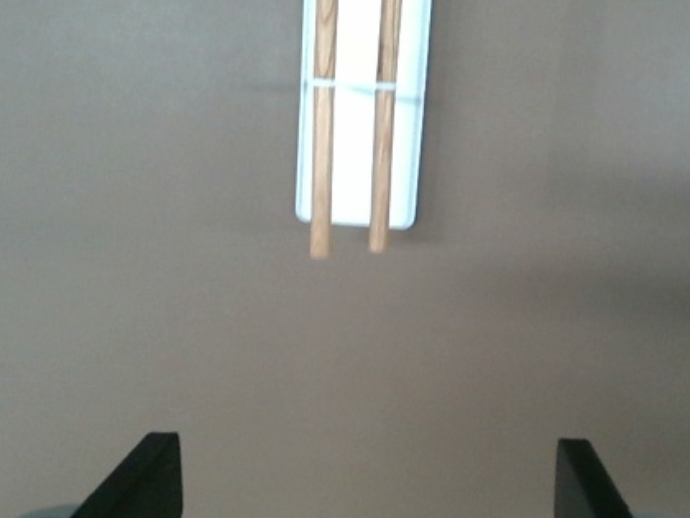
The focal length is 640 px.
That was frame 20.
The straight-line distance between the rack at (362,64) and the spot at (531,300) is 25.8 cm.
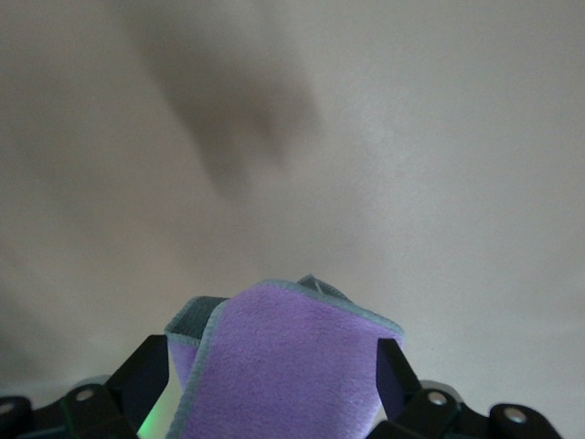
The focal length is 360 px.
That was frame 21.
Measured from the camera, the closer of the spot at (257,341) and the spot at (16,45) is the spot at (257,341).
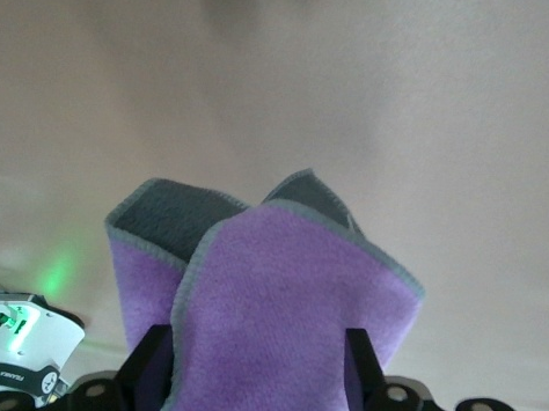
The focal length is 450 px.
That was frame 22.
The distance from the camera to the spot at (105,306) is 78.7 cm.
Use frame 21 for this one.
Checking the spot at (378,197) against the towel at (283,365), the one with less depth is the towel at (283,365).
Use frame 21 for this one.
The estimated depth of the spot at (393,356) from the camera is 13.2 cm.
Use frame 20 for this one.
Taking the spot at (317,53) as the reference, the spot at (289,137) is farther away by 14.8 cm.
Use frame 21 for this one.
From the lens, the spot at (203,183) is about 39.7 cm away.
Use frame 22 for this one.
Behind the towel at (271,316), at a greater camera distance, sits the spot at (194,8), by 17.9 cm.
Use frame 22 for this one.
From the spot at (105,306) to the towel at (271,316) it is 70.6 cm.
